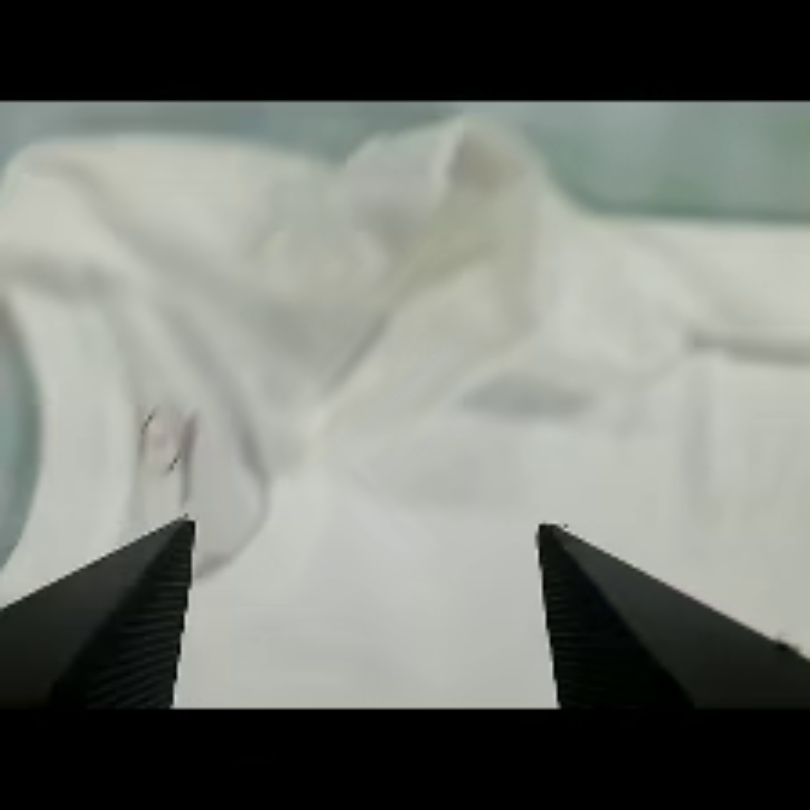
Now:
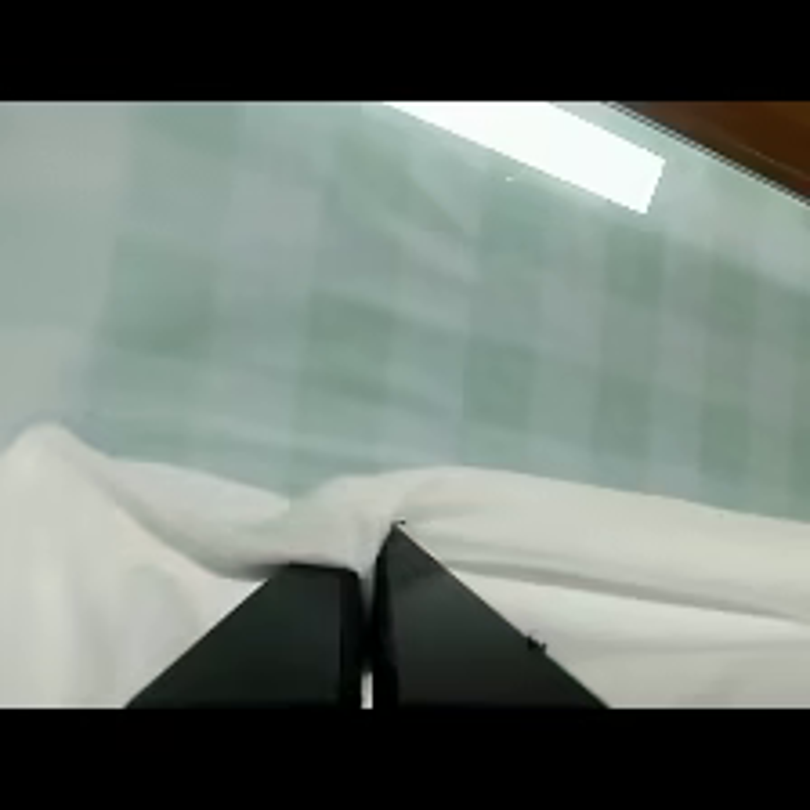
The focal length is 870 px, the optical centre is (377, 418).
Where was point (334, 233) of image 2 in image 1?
out of view
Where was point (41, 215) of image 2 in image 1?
out of view
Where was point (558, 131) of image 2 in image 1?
out of view
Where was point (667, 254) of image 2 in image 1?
out of view
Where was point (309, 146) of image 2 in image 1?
out of view
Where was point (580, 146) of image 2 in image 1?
out of view
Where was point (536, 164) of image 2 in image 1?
out of view
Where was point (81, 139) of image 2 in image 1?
out of view
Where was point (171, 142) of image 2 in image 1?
out of view
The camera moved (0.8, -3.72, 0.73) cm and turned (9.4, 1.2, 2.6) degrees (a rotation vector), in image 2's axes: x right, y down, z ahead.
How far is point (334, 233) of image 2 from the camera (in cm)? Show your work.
In image 1: out of view, so can't triangulate
Depth by eye ≈ 34.3 cm
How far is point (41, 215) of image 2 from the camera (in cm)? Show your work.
In image 1: out of view, so can't triangulate
Depth by eye ≈ 28.8 cm
